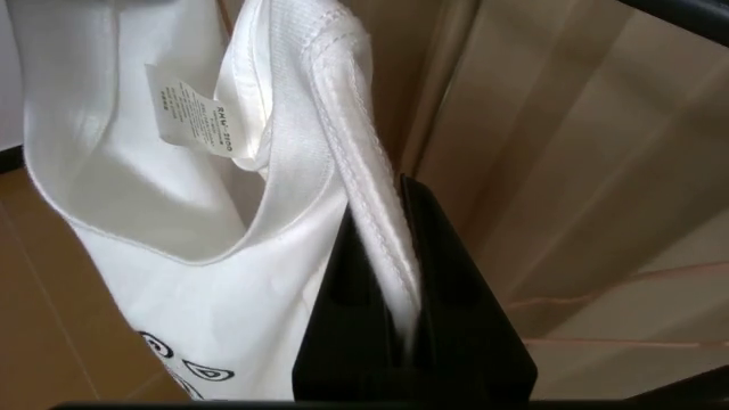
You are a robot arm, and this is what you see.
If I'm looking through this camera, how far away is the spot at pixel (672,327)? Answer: It's 0.581 meters away.
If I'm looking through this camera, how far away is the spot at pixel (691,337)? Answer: It's 0.569 meters away.
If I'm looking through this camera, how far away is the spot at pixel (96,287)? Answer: It's 1.162 meters away.
